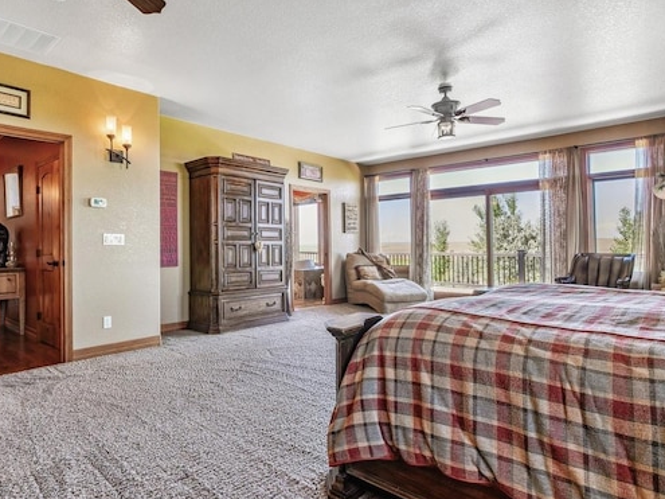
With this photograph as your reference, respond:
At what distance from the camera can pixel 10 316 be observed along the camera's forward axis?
5.34 metres

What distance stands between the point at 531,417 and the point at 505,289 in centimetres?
180

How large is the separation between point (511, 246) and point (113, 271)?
6.05 meters

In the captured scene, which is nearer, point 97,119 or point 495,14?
point 495,14

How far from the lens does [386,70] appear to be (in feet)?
13.1

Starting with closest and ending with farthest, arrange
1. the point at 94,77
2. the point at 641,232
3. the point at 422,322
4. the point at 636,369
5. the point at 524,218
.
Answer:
the point at 636,369, the point at 422,322, the point at 94,77, the point at 641,232, the point at 524,218

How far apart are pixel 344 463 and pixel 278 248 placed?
14.5 feet

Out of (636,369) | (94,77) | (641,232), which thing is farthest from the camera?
(641,232)

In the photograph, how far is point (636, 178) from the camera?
588cm

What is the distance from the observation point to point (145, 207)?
14.0ft

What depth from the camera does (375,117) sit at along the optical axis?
214 inches

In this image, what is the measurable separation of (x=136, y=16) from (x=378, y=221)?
6.04 m

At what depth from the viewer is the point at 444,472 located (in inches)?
56.5

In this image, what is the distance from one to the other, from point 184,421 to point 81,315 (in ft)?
6.69

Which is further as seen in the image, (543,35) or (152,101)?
(152,101)

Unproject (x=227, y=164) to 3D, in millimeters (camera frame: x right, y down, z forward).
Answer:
(-1351, -1081, 5198)

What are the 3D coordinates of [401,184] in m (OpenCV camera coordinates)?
(1.33, -1.26, 8.22)

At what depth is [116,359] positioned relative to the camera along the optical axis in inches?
146

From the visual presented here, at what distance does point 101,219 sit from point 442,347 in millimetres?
3647

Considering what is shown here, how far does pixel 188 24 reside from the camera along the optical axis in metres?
3.02

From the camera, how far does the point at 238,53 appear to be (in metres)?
3.52

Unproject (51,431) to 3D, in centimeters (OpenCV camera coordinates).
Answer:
(-162, 105, 224)

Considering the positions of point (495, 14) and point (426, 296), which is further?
point (426, 296)
